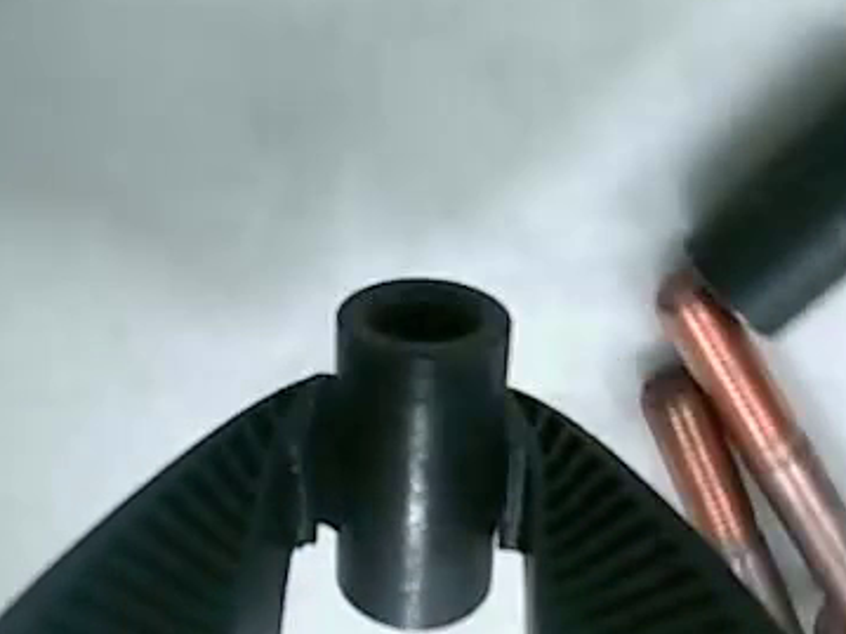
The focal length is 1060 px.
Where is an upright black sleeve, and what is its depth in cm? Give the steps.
Pixel: (423, 456)
Edges: (406, 281), (406, 630)
Size in the image = 630 - 281 = 349 px
Real size ≈ 4.1 cm
Depth = focal length · real size / size in the image = 1060 · 4.1 / 349 = 12.5 cm
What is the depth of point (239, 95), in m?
0.136
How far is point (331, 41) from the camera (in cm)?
13.2
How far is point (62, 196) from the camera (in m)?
0.143
